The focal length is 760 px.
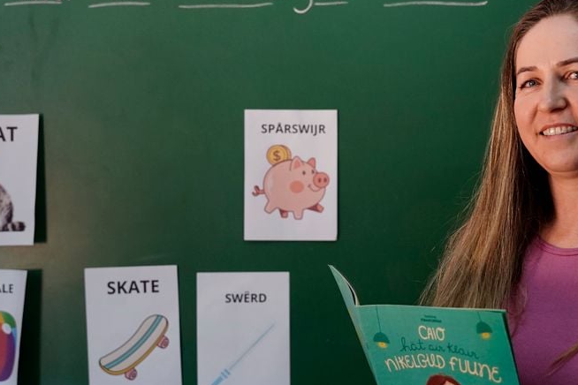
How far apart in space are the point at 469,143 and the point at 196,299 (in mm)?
719

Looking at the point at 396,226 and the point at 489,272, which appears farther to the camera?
the point at 396,226

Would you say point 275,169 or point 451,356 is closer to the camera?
point 451,356

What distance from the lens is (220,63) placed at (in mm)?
1754

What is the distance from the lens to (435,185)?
1719 mm

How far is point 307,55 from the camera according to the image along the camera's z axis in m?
1.74

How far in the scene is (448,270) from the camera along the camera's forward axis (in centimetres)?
122

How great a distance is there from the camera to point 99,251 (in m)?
1.76

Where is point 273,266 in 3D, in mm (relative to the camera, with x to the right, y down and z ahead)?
(-34, 169, 1732)

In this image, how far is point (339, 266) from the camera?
173 centimetres

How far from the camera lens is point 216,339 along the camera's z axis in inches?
68.1

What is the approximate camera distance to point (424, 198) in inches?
67.7

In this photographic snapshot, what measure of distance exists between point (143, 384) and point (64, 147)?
1.87 ft

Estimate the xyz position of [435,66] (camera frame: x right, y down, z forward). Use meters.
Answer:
(0.33, -0.29, 1.72)

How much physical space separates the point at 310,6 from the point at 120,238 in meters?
0.68

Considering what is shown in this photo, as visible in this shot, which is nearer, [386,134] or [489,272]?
[489,272]

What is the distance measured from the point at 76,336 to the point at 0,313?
18 centimetres

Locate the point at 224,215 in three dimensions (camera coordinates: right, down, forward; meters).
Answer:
(-0.14, 0.05, 1.74)

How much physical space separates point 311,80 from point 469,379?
0.99 meters

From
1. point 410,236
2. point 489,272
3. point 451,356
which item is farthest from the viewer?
point 410,236

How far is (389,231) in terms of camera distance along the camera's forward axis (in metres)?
1.72

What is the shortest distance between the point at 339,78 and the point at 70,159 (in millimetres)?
640

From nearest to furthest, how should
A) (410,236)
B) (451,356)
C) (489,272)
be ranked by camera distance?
1. (451,356)
2. (489,272)
3. (410,236)
